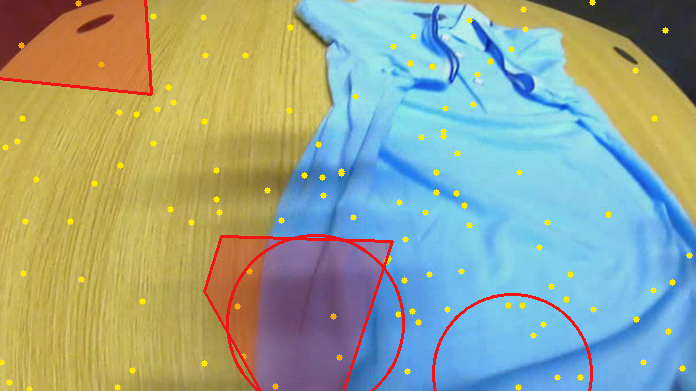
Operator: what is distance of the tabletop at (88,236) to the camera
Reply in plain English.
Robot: The tabletop at (88,236) appears at a camera distance of 8.0 inches.
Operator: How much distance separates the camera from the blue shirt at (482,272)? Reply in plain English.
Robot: Seen from the camera, the blue shirt at (482,272) lies at a depth of 8.2 inches.
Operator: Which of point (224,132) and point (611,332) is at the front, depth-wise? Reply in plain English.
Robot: Between point (611,332) and point (224,132), the nearer to the camera turns out to be point (611,332).
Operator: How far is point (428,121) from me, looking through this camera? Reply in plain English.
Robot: In this image, the depth of point (428,121) is roughly 11.2 inches.
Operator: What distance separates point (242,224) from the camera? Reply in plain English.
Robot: The scene depth at point (242,224) is 8.6 inches.
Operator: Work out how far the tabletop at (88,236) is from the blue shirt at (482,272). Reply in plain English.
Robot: Going straight from the tabletop at (88,236) to the blue shirt at (482,272) covers 10.1 inches.
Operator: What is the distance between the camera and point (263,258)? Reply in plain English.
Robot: Point (263,258) is at a depth of 8.0 inches.
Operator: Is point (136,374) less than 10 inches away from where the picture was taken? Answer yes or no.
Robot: yes
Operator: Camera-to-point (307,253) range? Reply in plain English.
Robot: Along the camera's viewing axis, point (307,253) is 8.1 inches out.
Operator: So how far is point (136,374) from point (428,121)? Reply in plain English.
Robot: Straight-line distance, point (136,374) to point (428,121): 11.0 inches.
